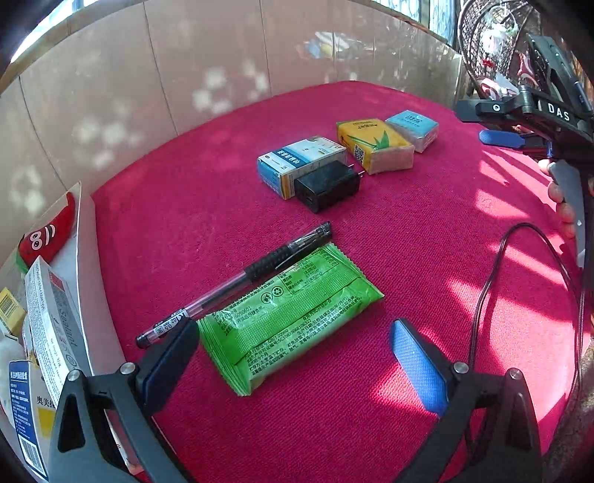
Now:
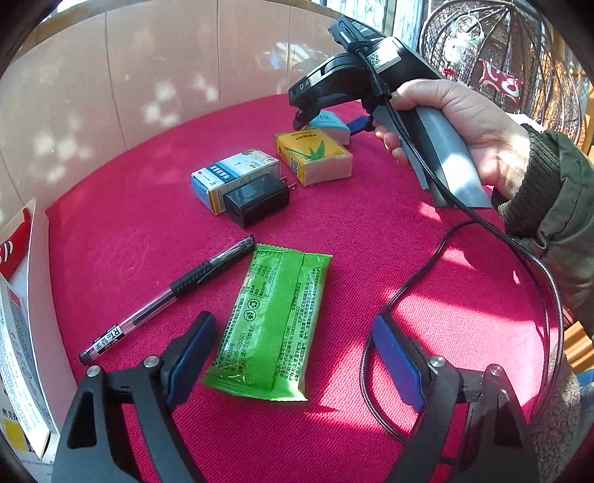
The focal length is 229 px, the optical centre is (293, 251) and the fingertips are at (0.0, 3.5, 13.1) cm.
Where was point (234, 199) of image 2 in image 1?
[306, 184]
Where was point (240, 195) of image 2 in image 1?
[311, 180]
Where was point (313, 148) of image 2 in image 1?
[378, 137]
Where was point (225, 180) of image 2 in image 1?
[296, 165]
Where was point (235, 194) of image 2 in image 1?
[307, 179]
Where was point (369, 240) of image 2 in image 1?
[434, 231]
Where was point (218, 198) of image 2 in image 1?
[289, 182]
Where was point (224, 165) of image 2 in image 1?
[291, 150]
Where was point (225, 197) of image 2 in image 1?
[297, 181]
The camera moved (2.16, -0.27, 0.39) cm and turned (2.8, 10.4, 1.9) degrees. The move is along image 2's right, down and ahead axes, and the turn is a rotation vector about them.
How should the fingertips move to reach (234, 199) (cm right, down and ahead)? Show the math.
Same point in image 1: (306, 184)
Lens distortion: too large to triangulate
Estimated depth ~ 15.8 cm
Right of the camera ~ -4.3 cm
Down from the camera ~ -3.7 cm
Offset = (right, down, depth) - fingertips = (-4.3, -3.7, 15.8) - (0.0, 3.5, 13.1) = (-4.3, -7.2, 2.7) cm
Between the fingers? no
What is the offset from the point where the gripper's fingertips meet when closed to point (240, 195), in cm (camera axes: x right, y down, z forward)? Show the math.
Same point in image 1: (311, 180)
Lens distortion: too large to triangulate
Estimated depth ~ 16.0 cm
Right of the camera ~ -3.9 cm
Down from the camera ~ -4.0 cm
Offset = (right, down, depth) - fingertips = (-3.9, -4.0, 16.0) - (0.0, 3.5, 13.1) = (-3.9, -7.5, 2.9) cm
Between the fingers? no
